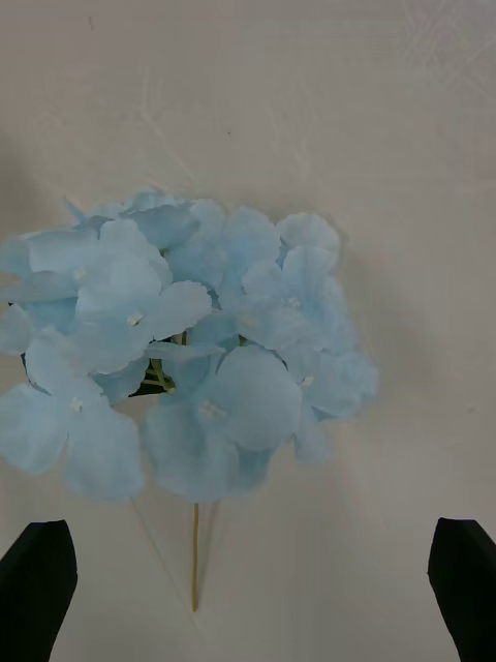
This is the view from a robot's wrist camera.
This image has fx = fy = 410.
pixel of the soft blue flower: 186,352
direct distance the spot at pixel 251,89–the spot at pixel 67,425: 16.5 cm.
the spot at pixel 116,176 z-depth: 21.6 cm.
